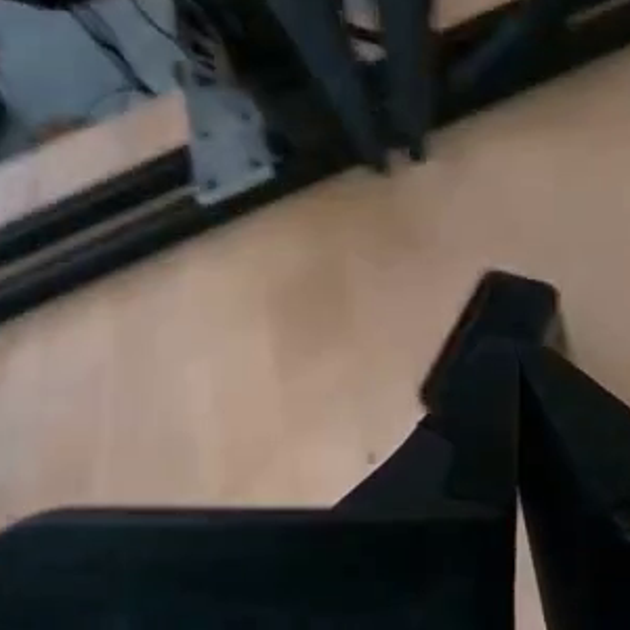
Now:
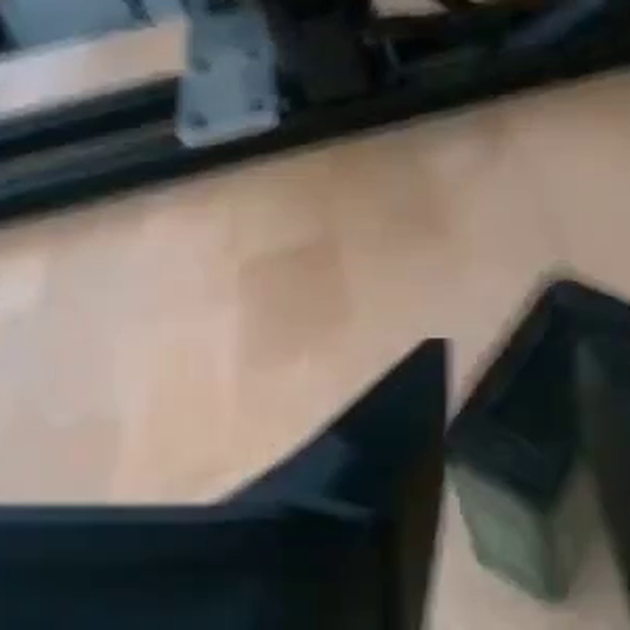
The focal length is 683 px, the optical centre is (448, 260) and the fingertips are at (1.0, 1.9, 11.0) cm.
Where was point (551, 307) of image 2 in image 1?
[487, 290]
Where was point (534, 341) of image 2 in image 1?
[476, 315]
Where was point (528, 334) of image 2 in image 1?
[472, 312]
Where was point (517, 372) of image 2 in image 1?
[466, 338]
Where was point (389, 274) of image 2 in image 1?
[380, 283]
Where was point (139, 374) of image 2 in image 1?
[204, 394]
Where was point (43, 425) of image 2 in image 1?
[139, 442]
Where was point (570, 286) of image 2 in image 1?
[498, 274]
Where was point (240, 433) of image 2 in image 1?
[290, 426]
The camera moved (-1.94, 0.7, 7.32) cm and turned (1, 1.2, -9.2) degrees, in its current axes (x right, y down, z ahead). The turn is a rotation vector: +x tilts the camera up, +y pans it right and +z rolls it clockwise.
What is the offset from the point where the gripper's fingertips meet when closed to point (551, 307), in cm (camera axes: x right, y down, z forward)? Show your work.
In image 1: (487, 290)
Lens distortion: small
Corrected for the turn = (487, 290) rotated by (-1, -1.2, 9.2) degrees = (467, 307)
Shift in x = 467 − 551 = -84 px
Pixels from centre = 467 − 448 = 19 px
Depth = (focal length × move right − pixels from centre × move ahead) / shift = (683 × (-1.94) − 19 × 7.32) / (-84) = (-1325.02 − 139.08) / (-84) = -1464.1 / (-84) = 17.4 cm
Right of the camera = (x − centre x) × depth / focal length = (551 − 448) × 17.4 / 683 = 2.6 cm
Down from the camera = (y − centre y) × depth / focal length = (307 − 260) × 17.4 / 683 = 1.2 cm
From the fingertips = (right, down, depth) − fingertips = (2.6, 1.2, 17.4) − (1.0, 1.9, 11.0) = (1.6, -0.7, 6.4) cm
Would the fingertips close on that exact spot? no
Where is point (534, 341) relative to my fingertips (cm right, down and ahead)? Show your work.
In image 1: (476, 315)
Lens distortion: small
Corrected for the turn = (476, 315) rotated by (-1, -1.2, 9.2) degrees = (452, 330)
Shift in x = 452 − 534 = -82 px
Pixels from centre = 452 − 448 = 4 px
Depth = (focal length × move right − pixels from centre × move ahead) / shift = (683 × (-1.94) − 4 × 7.32) / (-82) = (-1325.02 − 29.28) / (-82) = -1354.3 / (-82) = 16.5 cm
Right of the camera = (x − centre x) × depth / focal length = (534 − 448) × 16.5 / 683 = 2.1 cm
Down from the camera = (y − centre y) × depth / focal length = (341 − 260) × 16.5 / 683 = 2.0 cm
From the fingertips = (right, down, depth) − fingertips = (2.1, 2.0, 16.5) − (1.0, 1.9, 11.0) = (1.1, 0.1, 5.5) cm
Would the fingertips close on that exact spot? no
